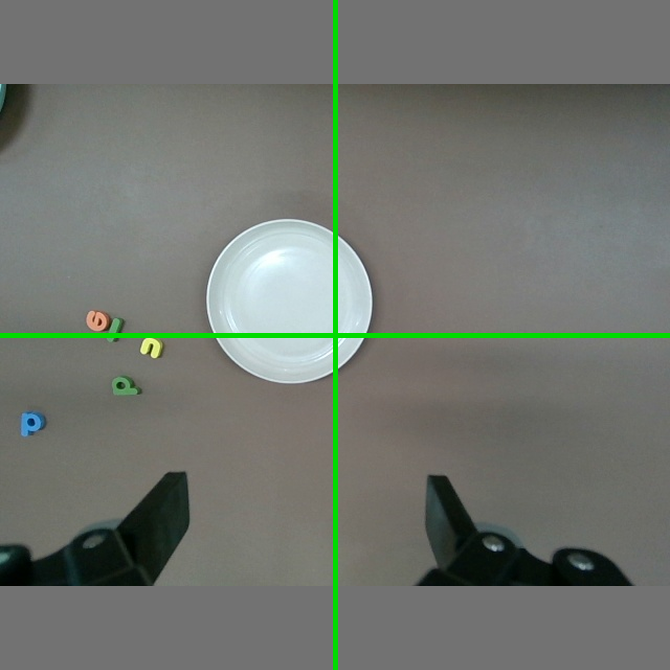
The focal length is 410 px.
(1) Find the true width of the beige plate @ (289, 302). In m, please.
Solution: 0.20 meters
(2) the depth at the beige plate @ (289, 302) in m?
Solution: 0.51 meters
